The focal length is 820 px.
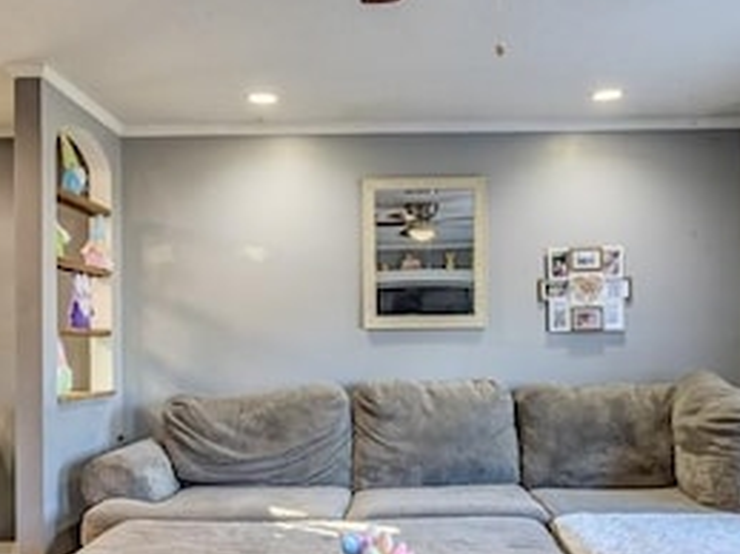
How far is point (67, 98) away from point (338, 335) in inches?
69.9

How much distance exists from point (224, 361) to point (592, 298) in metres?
2.07

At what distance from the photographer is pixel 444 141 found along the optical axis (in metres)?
4.63

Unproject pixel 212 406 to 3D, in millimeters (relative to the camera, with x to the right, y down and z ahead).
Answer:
(-799, 681, 4182)

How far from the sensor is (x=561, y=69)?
3.77m

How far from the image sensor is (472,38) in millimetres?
3384

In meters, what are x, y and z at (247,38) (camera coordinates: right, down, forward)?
(-0.48, -0.93, 3.40)

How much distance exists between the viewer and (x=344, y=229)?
459cm

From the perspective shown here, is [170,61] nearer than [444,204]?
Yes

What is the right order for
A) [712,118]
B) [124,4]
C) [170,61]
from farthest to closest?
[712,118], [170,61], [124,4]

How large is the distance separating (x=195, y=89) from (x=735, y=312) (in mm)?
3056

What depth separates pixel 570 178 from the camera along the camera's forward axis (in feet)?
15.0

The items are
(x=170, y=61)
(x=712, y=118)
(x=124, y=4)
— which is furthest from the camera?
(x=712, y=118)

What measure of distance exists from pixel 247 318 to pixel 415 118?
1.43 m

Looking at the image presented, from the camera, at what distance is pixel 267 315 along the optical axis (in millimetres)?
4579

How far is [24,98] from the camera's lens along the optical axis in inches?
148

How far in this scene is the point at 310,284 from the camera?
4.57 m

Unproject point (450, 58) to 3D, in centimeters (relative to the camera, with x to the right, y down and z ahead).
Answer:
(35, -91, 361)

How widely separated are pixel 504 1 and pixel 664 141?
1.92 metres

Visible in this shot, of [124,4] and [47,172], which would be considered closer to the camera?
[124,4]

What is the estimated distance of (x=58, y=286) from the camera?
13.1 ft

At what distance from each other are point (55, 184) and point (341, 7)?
62.8 inches

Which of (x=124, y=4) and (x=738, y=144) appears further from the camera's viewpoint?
(x=738, y=144)
